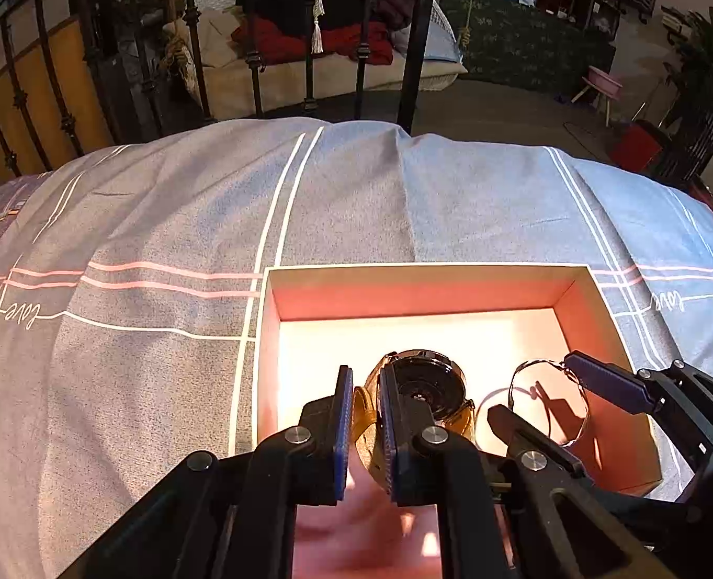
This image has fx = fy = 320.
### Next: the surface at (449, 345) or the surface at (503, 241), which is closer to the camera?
surface at (449, 345)

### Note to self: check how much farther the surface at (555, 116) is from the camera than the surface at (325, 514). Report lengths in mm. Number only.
1525

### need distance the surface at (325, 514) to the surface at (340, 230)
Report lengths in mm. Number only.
183

